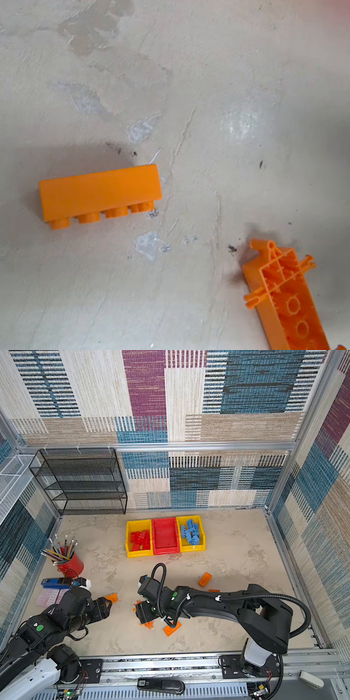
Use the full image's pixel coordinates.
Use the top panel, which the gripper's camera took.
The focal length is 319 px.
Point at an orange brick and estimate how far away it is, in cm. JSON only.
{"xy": [100, 196], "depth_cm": 16.4}
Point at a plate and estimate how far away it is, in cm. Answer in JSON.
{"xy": [291, 319], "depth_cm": 21.0}
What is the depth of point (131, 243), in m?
0.199
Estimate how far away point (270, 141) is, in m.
0.248
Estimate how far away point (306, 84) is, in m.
0.268
